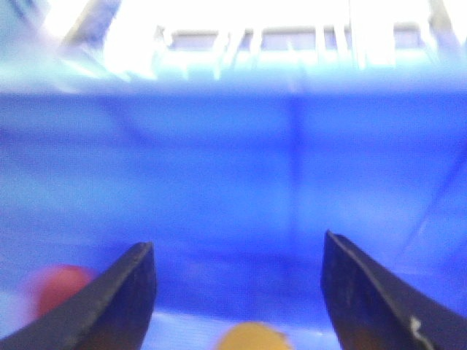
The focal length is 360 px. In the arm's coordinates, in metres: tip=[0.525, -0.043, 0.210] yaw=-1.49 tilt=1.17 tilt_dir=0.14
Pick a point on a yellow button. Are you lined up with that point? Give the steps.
Yellow button: at (252, 337)
Spot straight below the gripper: (259, 342)
Gap right in the picture ≈ -0.003 m
Gap up in the picture ≈ 0.002 m
Picture right, in the arm's axes = (cos(yaw), sin(yaw)) = (cos(-1.49), sin(-1.49)) = (0.081, -0.997)
Picture up, in the arm's axes = (-sin(yaw), cos(yaw)) = (0.997, 0.081)
Move = gap right × picture right + gap up × picture up = -0.003 × (0.081, -0.997) + 0.002 × (0.997, 0.081) = (0.002, 0.003) m
Target = tip + move = (0.525, -0.043) + (0.002, 0.003) = (0.527, -0.040) m
Distance to move = √(0.002² + 0.003²) = 0.004 m
Lined up (within 0.02 m)? 0.004 < 0.02, so yes
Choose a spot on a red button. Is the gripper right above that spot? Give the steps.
Red button: at (55, 288)
Spot straight below the gripper: (259, 342)
Gap right in the picture ≈ -0.106 m
Gap up in the picture ≈ 0.035 m
Picture right, in the arm's axes = (cos(yaw), sin(yaw)) = (cos(-1.49), sin(-1.49)) = (0.081, -0.997)
Picture up, in the arm's axes = (-sin(yaw), cos(yaw)) = (0.997, 0.081)
Move = gap right × picture right + gap up × picture up = -0.106 × (0.081, -0.997) + 0.035 × (0.997, 0.081) = (0.026, 0.109) m
Target = tip + move = (0.525, -0.043) + (0.026, 0.109) = (0.551, 0.066) m
Distance to move = √(0.026² + 0.109²) = 0.112 m
Lined up (within 0.02 m)? 0.112 ≥ 0.02, so no
